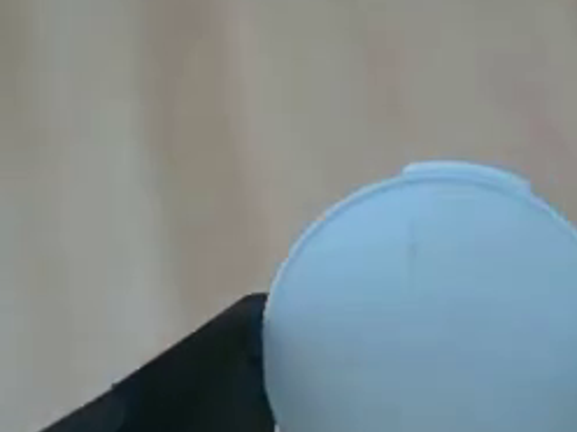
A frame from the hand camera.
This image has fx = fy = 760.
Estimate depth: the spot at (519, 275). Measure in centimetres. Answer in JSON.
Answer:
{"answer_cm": 8.4}
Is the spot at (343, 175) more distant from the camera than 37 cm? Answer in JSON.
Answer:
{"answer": false}
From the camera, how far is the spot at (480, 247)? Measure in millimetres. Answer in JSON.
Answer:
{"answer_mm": 85}
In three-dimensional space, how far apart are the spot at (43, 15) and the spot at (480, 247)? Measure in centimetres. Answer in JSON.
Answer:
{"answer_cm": 29.5}
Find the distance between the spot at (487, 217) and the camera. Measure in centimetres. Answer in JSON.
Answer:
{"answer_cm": 8.6}
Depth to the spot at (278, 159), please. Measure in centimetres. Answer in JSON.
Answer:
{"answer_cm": 28.8}
